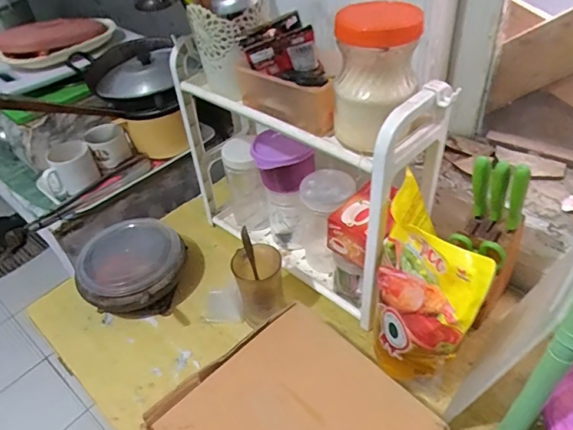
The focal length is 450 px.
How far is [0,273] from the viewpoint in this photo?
2.063 meters

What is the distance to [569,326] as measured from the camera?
358mm

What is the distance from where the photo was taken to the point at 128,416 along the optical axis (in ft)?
2.170

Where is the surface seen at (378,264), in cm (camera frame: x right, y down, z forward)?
(12.6, 6.8, 60.9)

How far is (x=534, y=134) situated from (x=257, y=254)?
1.663 feet

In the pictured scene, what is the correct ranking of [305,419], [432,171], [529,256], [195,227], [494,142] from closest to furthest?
1. [305,419]
2. [432,171]
3. [529,256]
4. [494,142]
5. [195,227]

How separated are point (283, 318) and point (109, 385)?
29.6cm

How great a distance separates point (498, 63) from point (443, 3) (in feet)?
0.457

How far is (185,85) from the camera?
0.745m

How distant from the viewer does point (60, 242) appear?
36.07 inches

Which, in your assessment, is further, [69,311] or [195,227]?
[195,227]

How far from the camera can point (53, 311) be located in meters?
0.791

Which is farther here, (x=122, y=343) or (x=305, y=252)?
(x=305, y=252)

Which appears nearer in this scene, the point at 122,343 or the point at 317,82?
the point at 317,82

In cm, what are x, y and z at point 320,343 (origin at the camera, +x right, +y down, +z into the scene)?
(4.6, 17.4, 60.8)

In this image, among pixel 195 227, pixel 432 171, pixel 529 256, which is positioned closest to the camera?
pixel 432 171

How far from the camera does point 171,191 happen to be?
3.527ft

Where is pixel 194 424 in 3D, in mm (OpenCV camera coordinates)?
(-113, 256, 548)

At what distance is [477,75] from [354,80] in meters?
0.338

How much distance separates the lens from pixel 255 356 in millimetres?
602

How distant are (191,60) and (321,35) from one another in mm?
243

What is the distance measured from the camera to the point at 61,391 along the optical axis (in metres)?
1.537

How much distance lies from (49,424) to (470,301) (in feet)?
5.023
